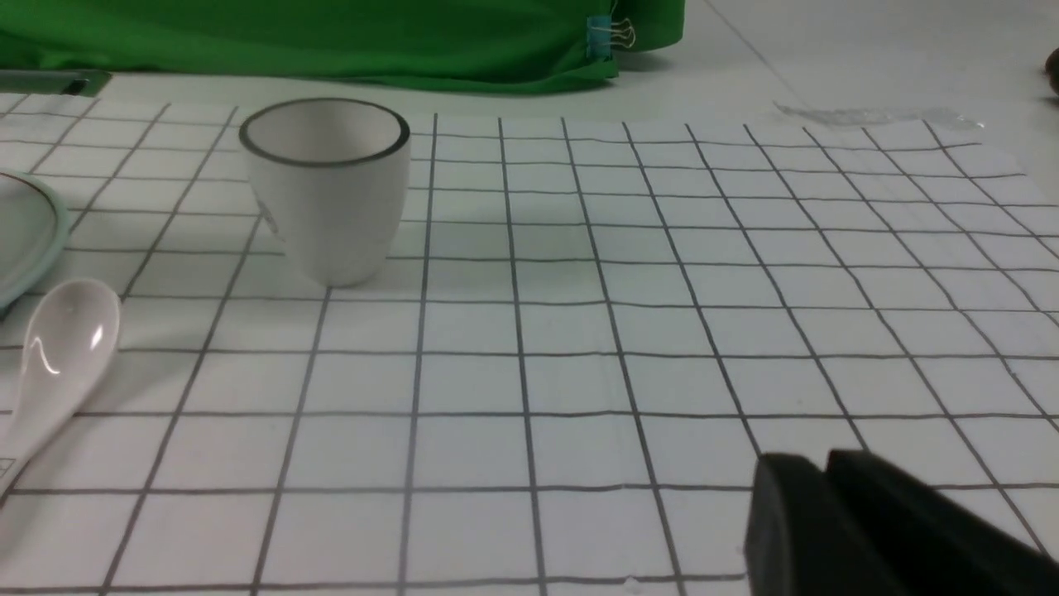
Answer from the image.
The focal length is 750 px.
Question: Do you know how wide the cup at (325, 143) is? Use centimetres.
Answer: 7 cm

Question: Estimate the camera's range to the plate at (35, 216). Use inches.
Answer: 15 in

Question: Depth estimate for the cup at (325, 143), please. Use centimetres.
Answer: 38 cm

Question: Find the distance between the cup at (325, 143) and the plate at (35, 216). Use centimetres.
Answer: 16 cm

